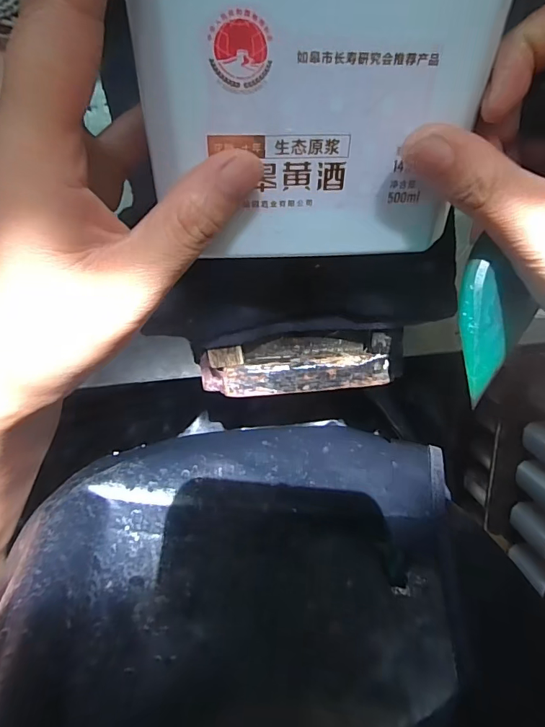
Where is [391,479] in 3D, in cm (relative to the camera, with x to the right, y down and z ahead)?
(6.5, 6.2, 24.5)

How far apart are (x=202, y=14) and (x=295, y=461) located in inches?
8.00

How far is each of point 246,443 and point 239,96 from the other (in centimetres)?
17.7

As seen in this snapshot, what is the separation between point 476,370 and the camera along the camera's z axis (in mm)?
169

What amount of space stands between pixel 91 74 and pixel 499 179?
0.387ft

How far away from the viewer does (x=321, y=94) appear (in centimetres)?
12.3

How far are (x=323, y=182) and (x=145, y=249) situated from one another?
6.3cm

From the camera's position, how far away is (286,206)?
0.149 m

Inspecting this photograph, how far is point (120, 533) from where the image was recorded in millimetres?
205

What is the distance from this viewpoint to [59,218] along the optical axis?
0.120 meters

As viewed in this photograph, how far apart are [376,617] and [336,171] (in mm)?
178

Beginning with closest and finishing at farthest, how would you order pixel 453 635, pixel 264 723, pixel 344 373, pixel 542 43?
pixel 542 43
pixel 264 723
pixel 453 635
pixel 344 373

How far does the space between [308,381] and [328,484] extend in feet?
0.184

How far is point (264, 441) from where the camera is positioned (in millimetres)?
254

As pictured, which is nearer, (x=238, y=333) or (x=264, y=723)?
(x=264, y=723)

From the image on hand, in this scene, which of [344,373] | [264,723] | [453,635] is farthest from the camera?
[344,373]

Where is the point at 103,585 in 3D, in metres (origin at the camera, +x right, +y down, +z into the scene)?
(-0.066, 0.087, 0.189)

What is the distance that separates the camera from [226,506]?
22.1 centimetres

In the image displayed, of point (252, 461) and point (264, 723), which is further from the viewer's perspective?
point (252, 461)

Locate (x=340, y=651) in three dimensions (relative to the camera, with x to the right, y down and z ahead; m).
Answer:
(0.027, 0.112, 0.185)

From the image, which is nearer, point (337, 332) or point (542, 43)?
point (542, 43)

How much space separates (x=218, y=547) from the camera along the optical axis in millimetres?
207

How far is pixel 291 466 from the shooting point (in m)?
0.244
